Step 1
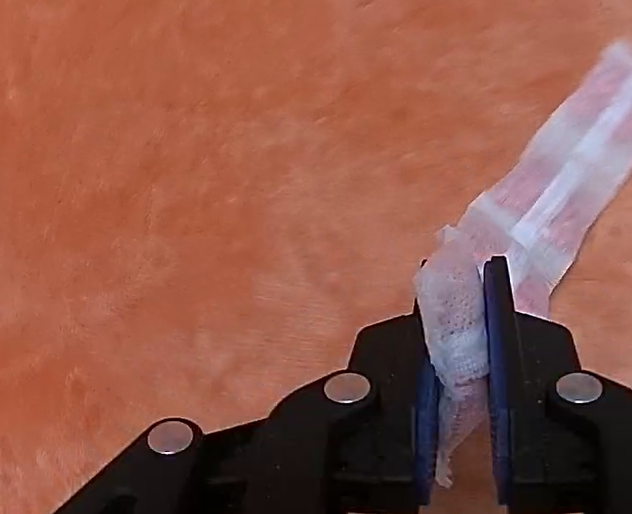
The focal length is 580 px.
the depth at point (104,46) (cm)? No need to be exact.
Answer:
22
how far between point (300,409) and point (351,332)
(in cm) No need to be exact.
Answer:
10
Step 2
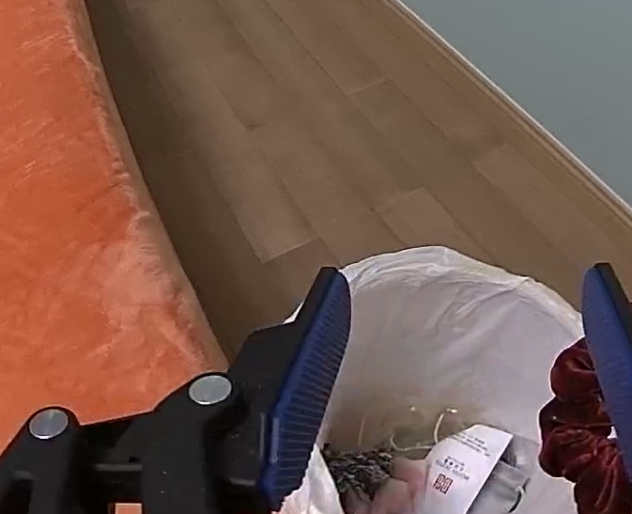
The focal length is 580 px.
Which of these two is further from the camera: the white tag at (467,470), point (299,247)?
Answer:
point (299,247)
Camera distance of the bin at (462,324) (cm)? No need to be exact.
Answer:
46
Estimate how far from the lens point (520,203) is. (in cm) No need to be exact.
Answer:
108
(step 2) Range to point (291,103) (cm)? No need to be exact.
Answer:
124
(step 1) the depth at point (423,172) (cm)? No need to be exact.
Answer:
20
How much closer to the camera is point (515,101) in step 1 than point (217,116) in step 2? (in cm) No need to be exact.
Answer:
101
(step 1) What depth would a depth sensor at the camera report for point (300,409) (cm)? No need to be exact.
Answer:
9
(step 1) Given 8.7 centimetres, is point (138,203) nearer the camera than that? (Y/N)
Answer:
N.
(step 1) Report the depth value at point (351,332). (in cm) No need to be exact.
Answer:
19
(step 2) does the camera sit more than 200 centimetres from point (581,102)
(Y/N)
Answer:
N.
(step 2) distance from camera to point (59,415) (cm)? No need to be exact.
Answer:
9
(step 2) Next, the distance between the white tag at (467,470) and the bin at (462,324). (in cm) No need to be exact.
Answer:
15
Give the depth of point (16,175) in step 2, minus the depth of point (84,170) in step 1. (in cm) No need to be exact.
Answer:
29
